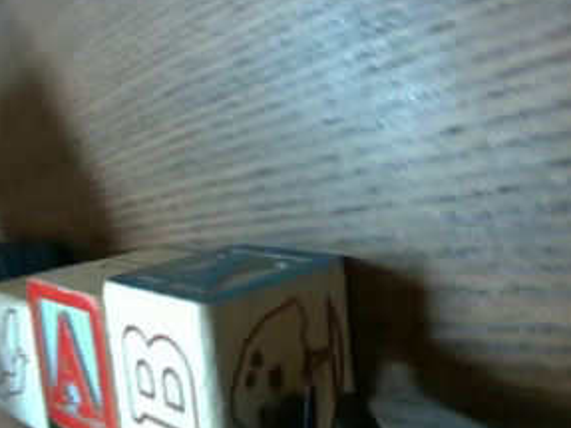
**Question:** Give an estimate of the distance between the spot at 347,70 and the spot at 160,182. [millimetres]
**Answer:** 60 mm

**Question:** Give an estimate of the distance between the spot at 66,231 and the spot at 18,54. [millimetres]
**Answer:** 53 mm

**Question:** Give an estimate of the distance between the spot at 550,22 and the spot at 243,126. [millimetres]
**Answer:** 61 mm

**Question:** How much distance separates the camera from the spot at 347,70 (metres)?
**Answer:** 0.102 m

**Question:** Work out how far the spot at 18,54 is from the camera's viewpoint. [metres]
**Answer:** 0.187 m

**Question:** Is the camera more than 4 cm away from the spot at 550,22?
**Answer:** yes

